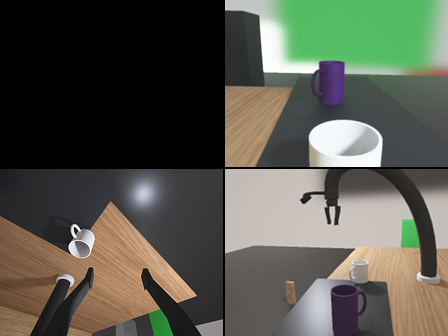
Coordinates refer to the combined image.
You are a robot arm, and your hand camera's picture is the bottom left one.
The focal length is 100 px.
Using depth, how far is pixel (21, 245) from the mug at pixel (80, 246) (cm)? Digits only.
26.4

In this picture, how far from the camera is the mug at pixel (80, 246) (cm)? Digits only.
38.9

Report the depth value at pixel (205, 191). (Unit: cm) Digits only.
97.0

Where along the depth axis is pixel (86, 323), counting from the camera (cm)? Digits only.
92.7

Is pixel (83, 302) out past 110 centimetres from the camera?
no

